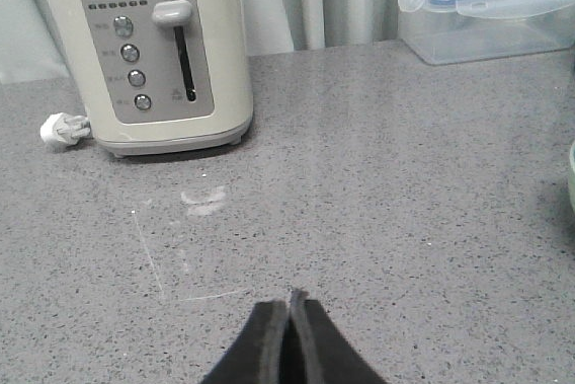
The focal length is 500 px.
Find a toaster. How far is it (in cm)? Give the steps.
Location: (158, 66)
Endpoints: (74, 78), (247, 64)
Span in the image = sqrt((247 - 74)^2 + (78 - 64)^2) = 174 px
Real span ≈ 14.4 cm
Distance = focal length * real span / span in the image = 500 * 14.4 / 174 = 41.4 cm
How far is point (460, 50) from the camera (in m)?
0.585
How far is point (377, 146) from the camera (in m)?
0.462
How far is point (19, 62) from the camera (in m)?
0.632
